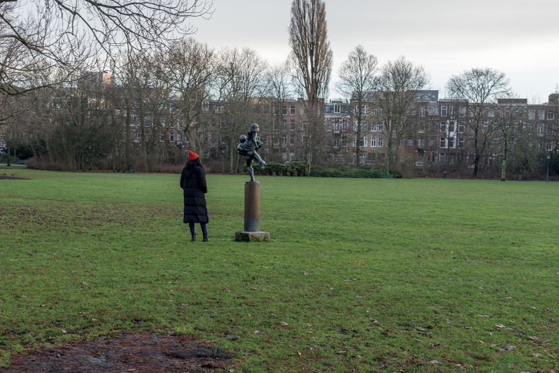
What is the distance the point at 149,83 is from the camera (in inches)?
2144

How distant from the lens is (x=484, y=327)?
6.53 meters

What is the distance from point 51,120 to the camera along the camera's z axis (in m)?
46.7

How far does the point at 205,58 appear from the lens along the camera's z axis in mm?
55964

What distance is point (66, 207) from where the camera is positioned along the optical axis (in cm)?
1980

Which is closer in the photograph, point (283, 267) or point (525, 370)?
point (525, 370)

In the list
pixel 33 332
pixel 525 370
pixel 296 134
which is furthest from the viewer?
pixel 296 134

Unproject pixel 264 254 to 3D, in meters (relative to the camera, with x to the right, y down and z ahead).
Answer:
(-0.29, 1.35, 10.98)

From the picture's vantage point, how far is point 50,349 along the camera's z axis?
18.6 ft

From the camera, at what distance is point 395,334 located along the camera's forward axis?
20.6 feet

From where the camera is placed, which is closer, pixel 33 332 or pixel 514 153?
pixel 33 332

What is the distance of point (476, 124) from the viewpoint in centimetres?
7422

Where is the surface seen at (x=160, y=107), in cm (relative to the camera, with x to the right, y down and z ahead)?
(-1257, -837, 5950)

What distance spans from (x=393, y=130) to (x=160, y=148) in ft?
93.2

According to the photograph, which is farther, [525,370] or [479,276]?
[479,276]

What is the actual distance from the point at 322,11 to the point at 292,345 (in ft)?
211

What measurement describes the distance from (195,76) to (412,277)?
4888 centimetres

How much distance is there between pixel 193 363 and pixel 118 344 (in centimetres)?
102

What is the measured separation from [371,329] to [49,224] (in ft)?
37.3

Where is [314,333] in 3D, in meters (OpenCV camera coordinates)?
(0.40, 1.66, 6.27)

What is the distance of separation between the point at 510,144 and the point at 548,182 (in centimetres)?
975

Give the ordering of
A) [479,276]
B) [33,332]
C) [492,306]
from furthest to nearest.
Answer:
[479,276] > [492,306] > [33,332]

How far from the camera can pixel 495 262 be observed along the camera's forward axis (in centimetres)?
1053
